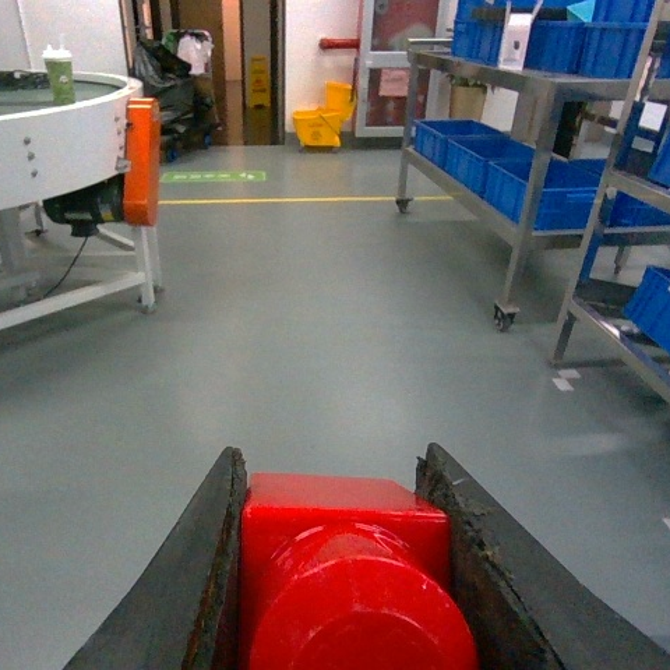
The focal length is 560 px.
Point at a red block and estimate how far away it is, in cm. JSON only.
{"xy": [344, 568], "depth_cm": 6.8}
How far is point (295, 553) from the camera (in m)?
0.077
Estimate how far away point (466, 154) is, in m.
2.541
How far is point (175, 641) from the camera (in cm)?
6.0
